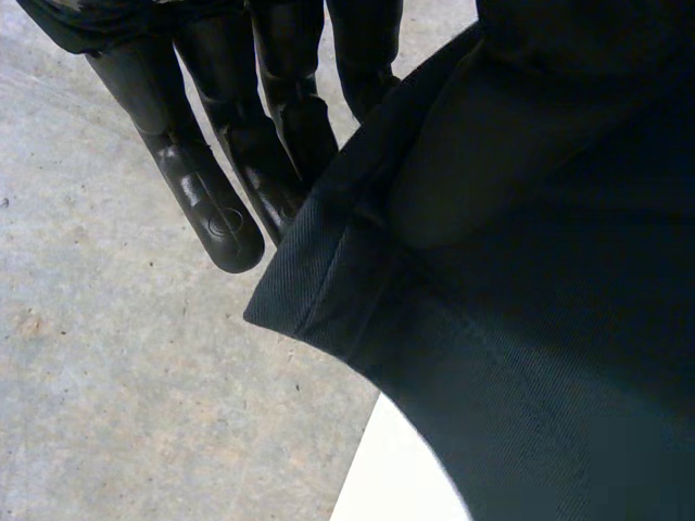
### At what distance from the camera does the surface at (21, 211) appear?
The surface at (21, 211) sits about 47.9 cm away.

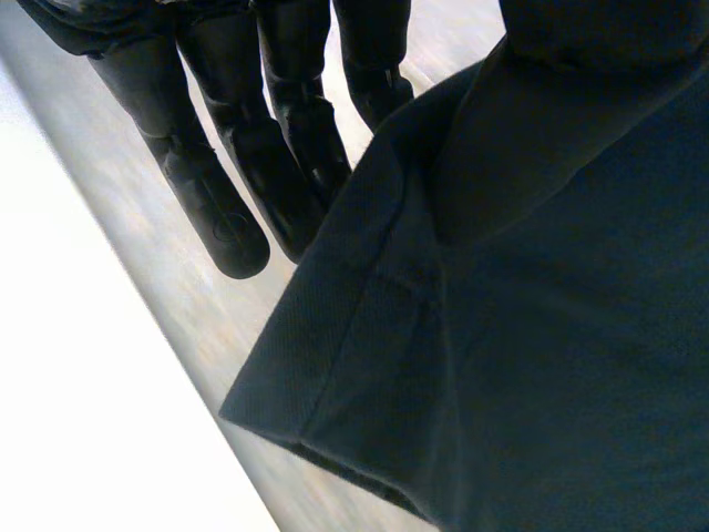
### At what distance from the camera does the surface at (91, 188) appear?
The surface at (91, 188) sits about 66.2 cm away.

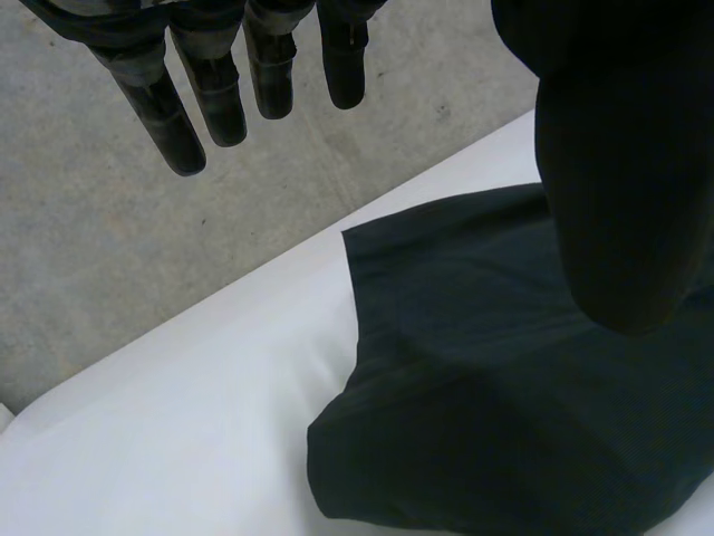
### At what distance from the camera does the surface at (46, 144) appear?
The surface at (46, 144) sits about 55.2 cm away.

